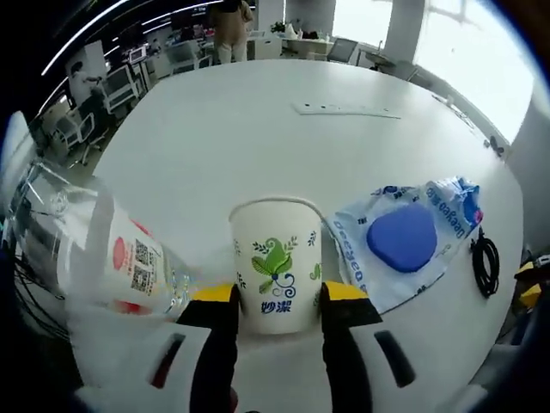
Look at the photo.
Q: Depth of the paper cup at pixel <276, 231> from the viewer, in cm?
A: Roughly 9.6 centimeters from the viewpoint.
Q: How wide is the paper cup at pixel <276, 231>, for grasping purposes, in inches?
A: The paper cup at pixel <276, 231>: about 1.9 inches.
